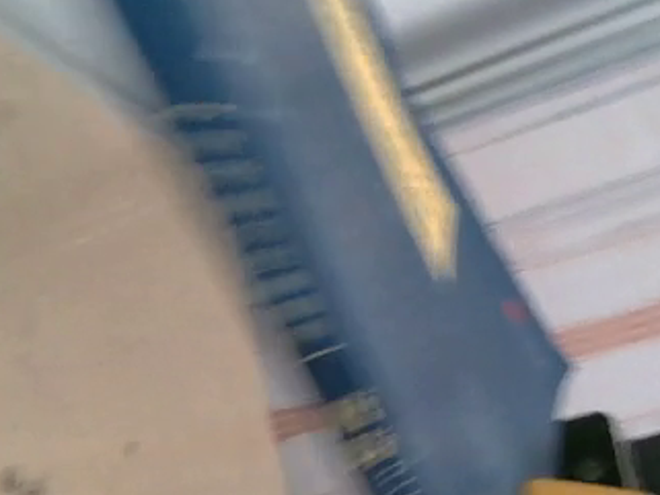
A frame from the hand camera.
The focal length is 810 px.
<question>I'm wondering how far the spot at pixel 75,284 is from the spot at pixel 46,50.
1: 96 mm
2: 165 mm
3: 33 mm
4: 56 mm</question>
<answer>2: 165 mm</answer>
<question>How far does the camera sit from the spot at pixel 75,284?
1: 309 mm
2: 477 mm</question>
<answer>2: 477 mm</answer>
<question>depth from camera for the spot at pixel 617,103
1: 2538 mm
2: 1331 mm
3: 699 mm
4: 366 mm</question>
<answer>3: 699 mm</answer>
<question>In terms of depth, which comes first from the camera: the spot at pixel 229,366 or the spot at pixel 46,50?
1: the spot at pixel 46,50
2: the spot at pixel 229,366</question>
<answer>1: the spot at pixel 46,50</answer>
<question>The spot at pixel 153,144 and the spot at pixel 617,103: distance?
1: 176 mm
2: 80 mm
3: 386 mm
4: 845 mm</question>
<answer>3: 386 mm</answer>
<question>I want to know how far the spot at pixel 539,23 is from the camera.
1: 726 mm
2: 1435 mm</question>
<answer>1: 726 mm</answer>
